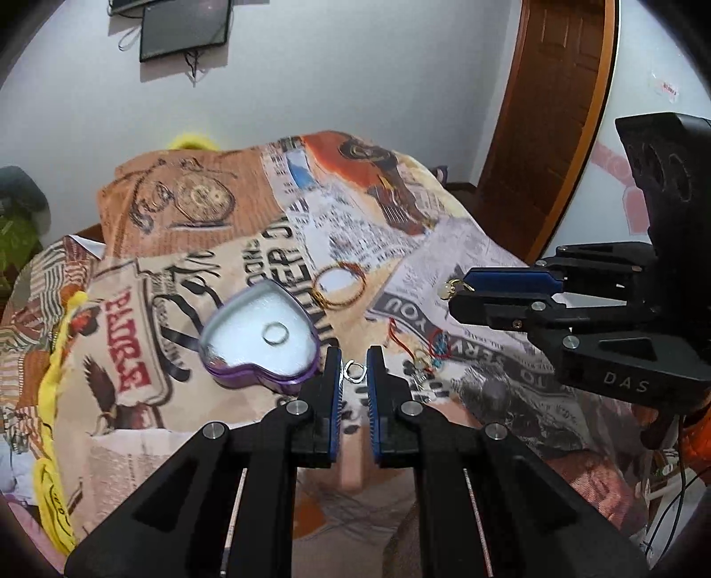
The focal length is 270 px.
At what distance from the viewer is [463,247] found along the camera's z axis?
1.208 ft

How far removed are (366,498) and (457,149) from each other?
2.196 metres

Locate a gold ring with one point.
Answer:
(450, 289)

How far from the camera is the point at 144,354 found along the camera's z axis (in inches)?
7.55

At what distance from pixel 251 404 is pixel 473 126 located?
7.379 ft

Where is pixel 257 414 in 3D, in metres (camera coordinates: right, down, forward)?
(-0.078, 0.101, 0.189)

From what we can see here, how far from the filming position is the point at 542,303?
0.330 ft

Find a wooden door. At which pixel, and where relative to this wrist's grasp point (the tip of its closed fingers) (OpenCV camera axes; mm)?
[556,115], offset (1340, -1180, 1054)

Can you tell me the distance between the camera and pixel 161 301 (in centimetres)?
23.1

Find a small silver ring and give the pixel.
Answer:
(354, 370)

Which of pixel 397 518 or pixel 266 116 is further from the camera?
pixel 266 116

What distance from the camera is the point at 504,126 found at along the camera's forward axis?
1594 mm

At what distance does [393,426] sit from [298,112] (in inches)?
57.36

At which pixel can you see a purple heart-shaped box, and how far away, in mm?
(262,351), 207 mm

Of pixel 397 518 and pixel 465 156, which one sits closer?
pixel 397 518

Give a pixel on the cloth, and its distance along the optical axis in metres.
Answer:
(187,249), 0.388 metres

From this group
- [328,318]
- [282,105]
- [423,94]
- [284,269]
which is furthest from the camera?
[423,94]

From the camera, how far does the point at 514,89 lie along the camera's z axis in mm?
1368

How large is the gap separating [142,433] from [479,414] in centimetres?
25.7

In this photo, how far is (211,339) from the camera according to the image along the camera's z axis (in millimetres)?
207

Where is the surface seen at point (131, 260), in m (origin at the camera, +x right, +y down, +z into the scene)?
(-0.369, -0.042, 0.335)

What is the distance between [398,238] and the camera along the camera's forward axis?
342 mm
